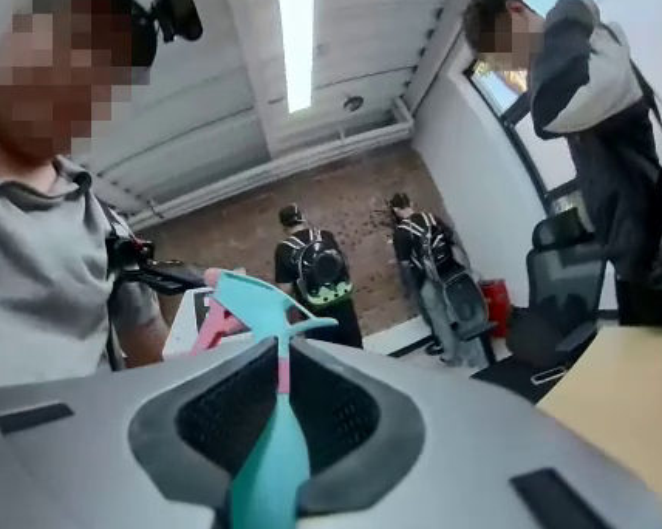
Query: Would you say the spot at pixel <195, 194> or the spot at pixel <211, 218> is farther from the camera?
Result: The spot at pixel <211, 218>
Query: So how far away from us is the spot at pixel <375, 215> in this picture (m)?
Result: Around 2.84m
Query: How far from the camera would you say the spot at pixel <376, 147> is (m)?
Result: Around 2.92m
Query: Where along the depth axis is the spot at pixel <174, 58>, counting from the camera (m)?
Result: Around 0.96m
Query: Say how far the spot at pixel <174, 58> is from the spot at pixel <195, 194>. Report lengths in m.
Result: Around 1.48m
